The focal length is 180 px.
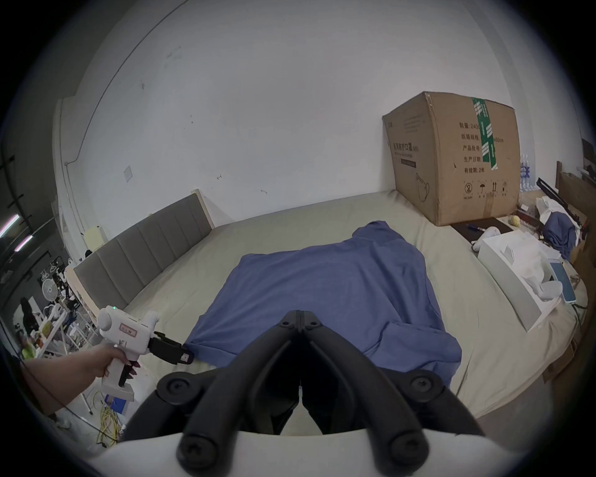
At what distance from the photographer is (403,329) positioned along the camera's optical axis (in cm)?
25.9

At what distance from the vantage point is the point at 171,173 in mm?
1319

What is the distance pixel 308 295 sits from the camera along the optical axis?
1.451ft

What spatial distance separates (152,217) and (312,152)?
113.9 centimetres

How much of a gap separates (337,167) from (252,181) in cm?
61.8

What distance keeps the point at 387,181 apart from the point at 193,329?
128.7cm

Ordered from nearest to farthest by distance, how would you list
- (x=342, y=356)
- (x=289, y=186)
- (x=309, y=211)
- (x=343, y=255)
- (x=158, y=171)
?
(x=342, y=356) < (x=343, y=255) < (x=309, y=211) < (x=289, y=186) < (x=158, y=171)

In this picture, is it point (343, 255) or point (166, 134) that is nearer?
point (343, 255)

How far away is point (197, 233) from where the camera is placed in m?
1.269

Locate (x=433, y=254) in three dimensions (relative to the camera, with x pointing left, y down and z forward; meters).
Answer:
(-0.401, 0.045, 0.420)

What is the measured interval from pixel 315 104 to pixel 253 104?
0.427 m

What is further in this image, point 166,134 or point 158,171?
point 158,171

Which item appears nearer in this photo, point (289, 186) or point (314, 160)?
point (314, 160)

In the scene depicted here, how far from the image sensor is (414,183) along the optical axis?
0.706 m

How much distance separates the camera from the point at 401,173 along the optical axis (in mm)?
859

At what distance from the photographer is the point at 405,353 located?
21.7 cm

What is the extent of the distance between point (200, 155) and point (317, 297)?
140.9 cm

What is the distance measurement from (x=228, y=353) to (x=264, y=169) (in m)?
1.146

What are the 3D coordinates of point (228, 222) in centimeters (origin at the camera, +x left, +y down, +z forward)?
(60.3, -14.0, 146.3)

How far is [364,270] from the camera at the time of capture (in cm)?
46.0

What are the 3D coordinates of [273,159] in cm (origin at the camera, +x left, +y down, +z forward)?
(16.7, -54.8, 113.5)

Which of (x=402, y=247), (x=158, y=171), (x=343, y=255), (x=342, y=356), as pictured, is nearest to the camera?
(x=342, y=356)

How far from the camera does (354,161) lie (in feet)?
3.418
